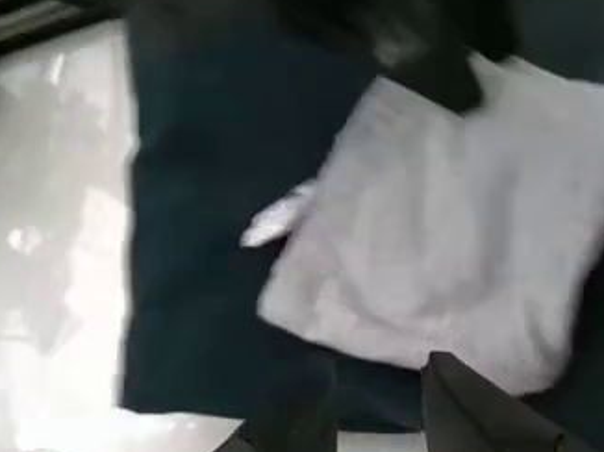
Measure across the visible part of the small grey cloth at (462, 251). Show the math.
Physical size ≈ 11.6 cm
Edge pixels: (405, 366), (551, 74)
Apparent size = sqrt((551 - 405)^2 + (366 - 74)^2) = 326 px
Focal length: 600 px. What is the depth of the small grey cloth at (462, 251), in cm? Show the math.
Depth = focal length * physical size / apparent size = 600 * 11.6 / 326 = 21.3 cm
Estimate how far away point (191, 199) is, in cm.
30.6
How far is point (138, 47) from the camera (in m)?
0.34
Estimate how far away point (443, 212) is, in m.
0.21
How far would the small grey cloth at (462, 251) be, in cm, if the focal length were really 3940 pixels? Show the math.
Depth = focal length * physical size / apparent size = 3940 * 11.6 / 326 = 140.2 cm
